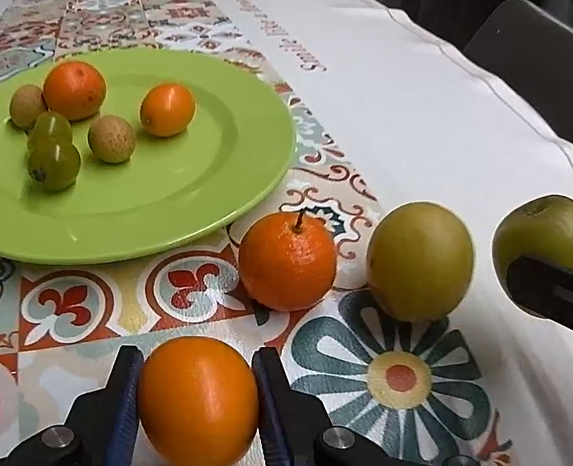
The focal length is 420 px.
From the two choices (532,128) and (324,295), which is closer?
(324,295)

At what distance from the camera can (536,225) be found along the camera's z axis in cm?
14.4

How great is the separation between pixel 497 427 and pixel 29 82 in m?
0.354

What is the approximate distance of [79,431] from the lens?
70mm

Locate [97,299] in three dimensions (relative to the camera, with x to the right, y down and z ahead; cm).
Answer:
(-7.9, 2.8, 16.5)

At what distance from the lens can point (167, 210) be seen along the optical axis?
188mm

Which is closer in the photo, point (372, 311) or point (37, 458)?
point (37, 458)

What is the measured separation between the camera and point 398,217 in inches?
6.71

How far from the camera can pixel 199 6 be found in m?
0.474

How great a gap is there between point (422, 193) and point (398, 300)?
11.4 centimetres

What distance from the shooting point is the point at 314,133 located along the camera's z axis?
0.927 ft

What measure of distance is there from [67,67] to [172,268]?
154mm

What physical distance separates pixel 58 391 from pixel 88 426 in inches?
3.06

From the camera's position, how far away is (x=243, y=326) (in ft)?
0.557

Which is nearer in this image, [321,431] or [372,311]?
[321,431]

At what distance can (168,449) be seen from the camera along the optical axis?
0.088 m

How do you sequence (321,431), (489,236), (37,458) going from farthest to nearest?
(489,236), (321,431), (37,458)

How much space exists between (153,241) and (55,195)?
76 mm

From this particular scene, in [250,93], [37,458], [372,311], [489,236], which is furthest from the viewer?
[250,93]

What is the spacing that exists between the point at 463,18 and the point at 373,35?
1.896 meters

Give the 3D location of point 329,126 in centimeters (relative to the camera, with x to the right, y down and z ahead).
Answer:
(3.2, -7.5, 29.3)

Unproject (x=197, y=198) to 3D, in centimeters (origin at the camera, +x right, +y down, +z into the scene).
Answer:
(-4.2, -1.6, 19.5)

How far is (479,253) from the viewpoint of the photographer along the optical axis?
22.8 centimetres
